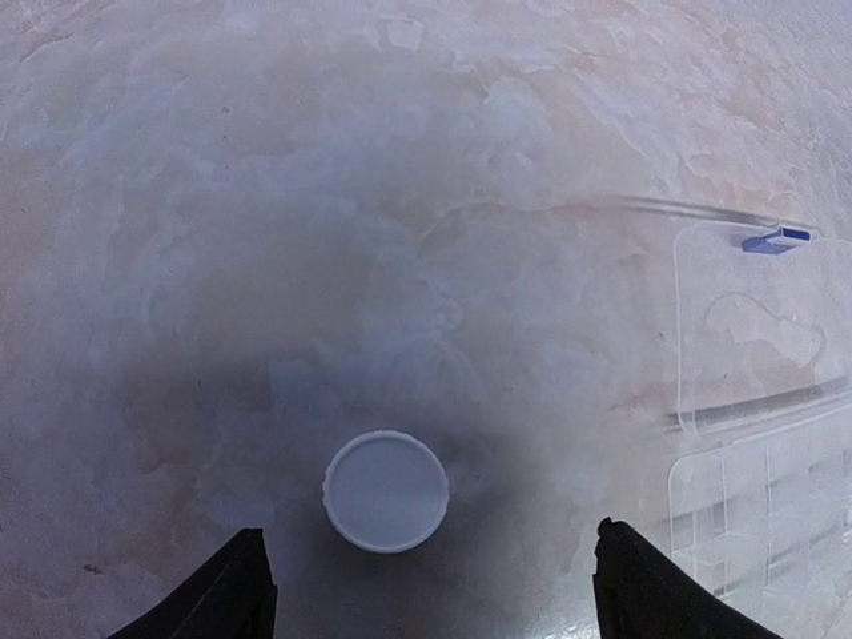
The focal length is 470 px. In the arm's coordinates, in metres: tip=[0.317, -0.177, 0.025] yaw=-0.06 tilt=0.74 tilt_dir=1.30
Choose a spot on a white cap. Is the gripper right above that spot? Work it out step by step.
White cap: at (386, 486)
Going straight down, the gripper lands at: (426, 545)
Offset right in the picture ≈ -0.009 m
Offset up in the picture ≈ 0.014 m
Picture right, in the arm's axes = (cos(yaw), sin(yaw)) = (cos(-0.06), sin(-0.06)) = (0.998, -0.060)
Picture up, in the arm's axes = (-sin(yaw), cos(yaw)) = (0.060, 0.998)
Move = offset right × picture right + offset up × picture up = -0.009 × (0.998, -0.060) + 0.014 × (0.060, 0.998) = (-0.008, 0.015) m
Target = tip + move = (0.317, -0.177) + (-0.008, 0.015) = (0.309, -0.162) m
Distance to move = √((-0.008)² + 0.015²) = 0.017 m
Lined up (within 0.02 m)? 0.017 < 0.02, so yes
